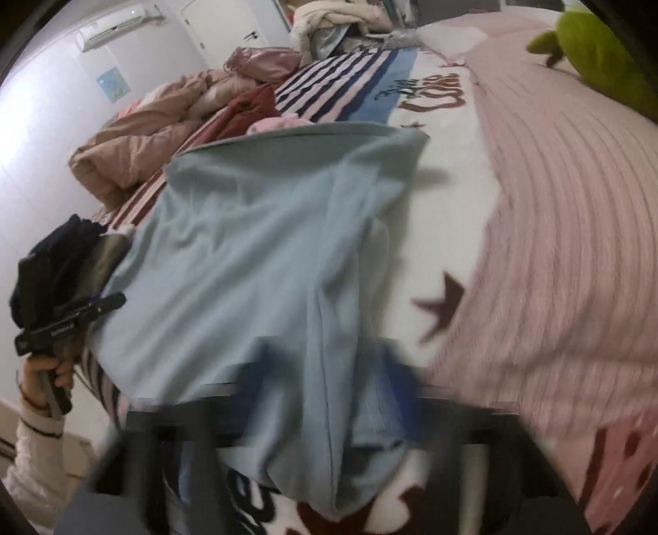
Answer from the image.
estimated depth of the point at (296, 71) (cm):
79.1
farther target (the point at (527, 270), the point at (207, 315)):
point at (207, 315)
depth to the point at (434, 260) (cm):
15.5
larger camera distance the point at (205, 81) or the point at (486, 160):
point at (205, 81)
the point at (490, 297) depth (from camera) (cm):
11.3
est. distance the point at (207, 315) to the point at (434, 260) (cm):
17.0
